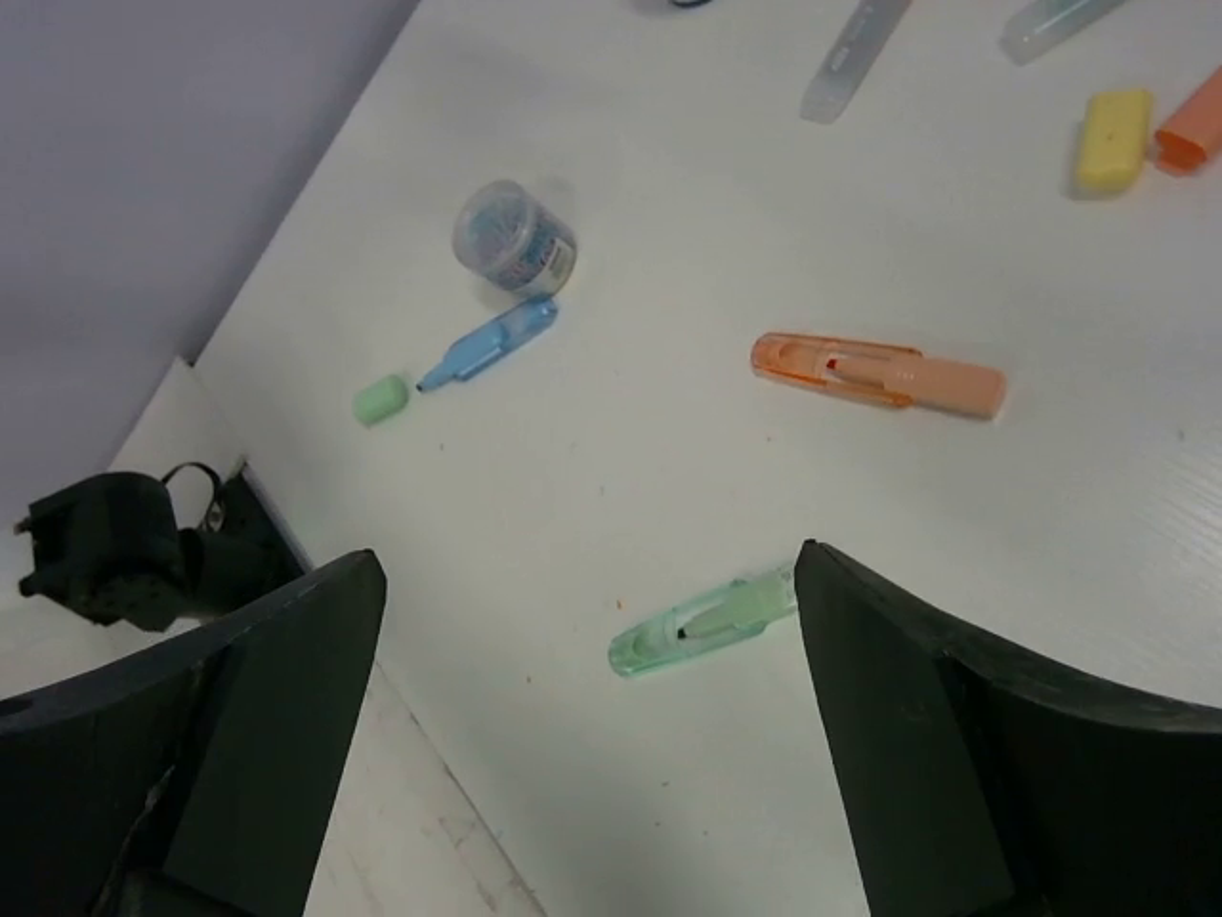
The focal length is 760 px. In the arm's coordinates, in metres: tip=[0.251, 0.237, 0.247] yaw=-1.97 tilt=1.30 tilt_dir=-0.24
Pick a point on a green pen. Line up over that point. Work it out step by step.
Green pen: pixel (728, 616)
Spot straight below the gripper: (871, 668)
Gap right in the image ≈ -0.064 m
Gap up in the image ≈ 0.028 m
Image right, in the arm's axes = (cos(yaw), sin(yaw)) = (cos(-1.97), sin(-1.97)) = (-0.389, -0.921)
Image up, in the arm's axes = (-sin(yaw), cos(yaw)) = (0.921, -0.389)
Move = gap right × image right + gap up × image up = -0.064 × (-0.389, -0.921) + 0.028 × (0.921, -0.389) = (0.051, 0.048) m
Goal = tip + move = (0.251, 0.237) + (0.051, 0.048) = (0.302, 0.285) m
Distance to move = √(0.051² + 0.048²) = 0.070 m
Lined up before the move (within 0.02 m)? 0.070 ≥ 0.02, so no
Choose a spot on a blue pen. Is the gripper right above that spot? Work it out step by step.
Blue pen: pixel (527, 319)
Spot straight below the gripper: (871, 668)
Gap right in the image ≈ -0.177 m
Gap up in the image ≈ 0.224 m
Image right, in the arm's axes = (cos(yaw), sin(yaw)) = (cos(-1.97), sin(-1.97)) = (-0.389, -0.921)
Image up, in the arm's axes = (-sin(yaw), cos(yaw)) = (0.921, -0.389)
Move = gap right × image right + gap up × image up = -0.177 × (-0.389, -0.921) + 0.224 × (0.921, -0.389) = (0.275, 0.076) m
Goal = tip + move = (0.251, 0.237) + (0.275, 0.076) = (0.526, 0.313) m
Distance to move = √(0.275² + 0.076²) = 0.285 m
Lined up (within 0.02 m)? 0.285 ≥ 0.02, so no
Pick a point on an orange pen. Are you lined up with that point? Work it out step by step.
Orange pen: pixel (884, 373)
Spot straight below the gripper: (871, 668)
Gap right in the image ≈ 0.027 m
Gap up in the image ≈ 0.126 m
Image right, in the arm's axes = (cos(yaw), sin(yaw)) = (cos(-1.97), sin(-1.97)) = (-0.389, -0.921)
Image up, in the arm's axes = (-sin(yaw), cos(yaw)) = (0.921, -0.389)
Move = gap right × image right + gap up × image up = 0.027 × (-0.389, -0.921) + 0.126 × (0.921, -0.389) = (0.106, -0.074) m
Goal = tip + move = (0.251, 0.237) + (0.106, -0.074) = (0.357, 0.163) m
Distance to move = √(0.106² + (-0.074)²) = 0.129 m
Lined up (within 0.02 m)? 0.129 ≥ 0.02, so no
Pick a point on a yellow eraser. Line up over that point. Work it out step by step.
Yellow eraser: pixel (1110, 153)
Spot straight below the gripper: (871, 668)
Gap right in the image ≈ 0.132 m
Gap up in the image ≈ 0.192 m
Image right, in the arm's axes = (cos(yaw), sin(yaw)) = (cos(-1.97), sin(-1.97)) = (-0.389, -0.921)
Image up, in the arm's axes = (-sin(yaw), cos(yaw)) = (0.921, -0.389)
Move = gap right × image right + gap up × image up = 0.132 × (-0.389, -0.921) + 0.192 × (0.921, -0.389) = (0.125, -0.196) m
Goal = tip + move = (0.251, 0.237) + (0.125, -0.196) = (0.376, 0.041) m
Distance to move = √(0.125² + (-0.196)²) = 0.232 m
Lined up before the move (within 0.02 m)? 0.232 ≥ 0.02, so no
